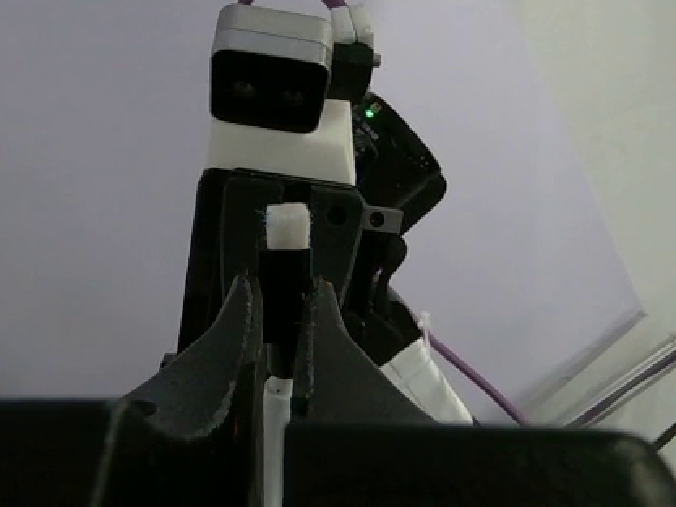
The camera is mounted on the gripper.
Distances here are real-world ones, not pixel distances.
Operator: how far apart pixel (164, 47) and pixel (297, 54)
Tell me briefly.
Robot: Roughly 25.0 in in a straight line.
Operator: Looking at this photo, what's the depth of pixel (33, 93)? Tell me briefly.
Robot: Roughly 29.5 in.
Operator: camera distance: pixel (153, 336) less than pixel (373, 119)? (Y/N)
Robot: N
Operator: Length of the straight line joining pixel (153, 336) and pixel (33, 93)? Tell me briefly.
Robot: 13.5 in
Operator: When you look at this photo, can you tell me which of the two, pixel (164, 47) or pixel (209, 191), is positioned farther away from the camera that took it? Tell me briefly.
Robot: Looks like pixel (164, 47).
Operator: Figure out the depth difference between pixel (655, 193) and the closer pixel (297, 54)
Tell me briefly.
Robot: About 33.7 in.
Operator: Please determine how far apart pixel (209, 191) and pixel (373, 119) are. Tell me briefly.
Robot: I'd say 4.6 in.
